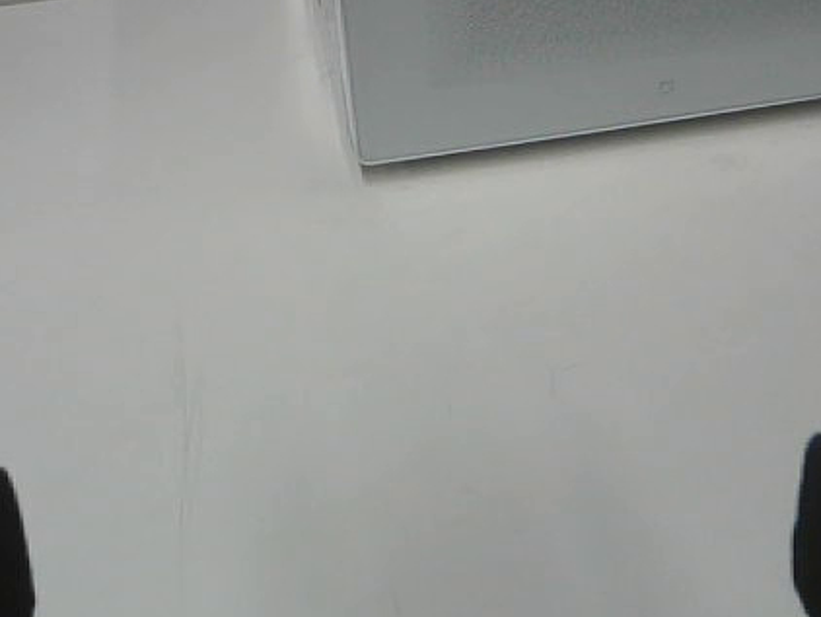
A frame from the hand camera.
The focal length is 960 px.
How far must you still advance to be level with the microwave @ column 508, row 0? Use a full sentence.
The along-axis distance from the fingertips to the microwave works out to 376 mm.
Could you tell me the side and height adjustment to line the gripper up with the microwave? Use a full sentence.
The gripper is lined up with the microwave once it moves 49 mm to the right and 36 mm up.
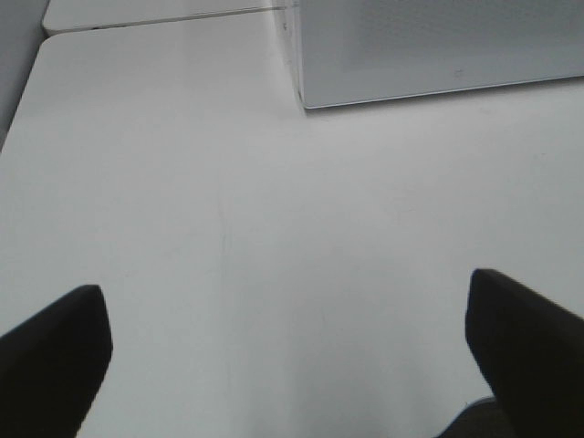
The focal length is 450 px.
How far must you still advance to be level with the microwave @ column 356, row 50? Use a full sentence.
The along-axis distance from the fingertips to the microwave works out to 376 mm.
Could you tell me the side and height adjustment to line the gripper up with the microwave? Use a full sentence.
The gripper is lined up with the microwave once it moves 72 mm to the right and 51 mm up.
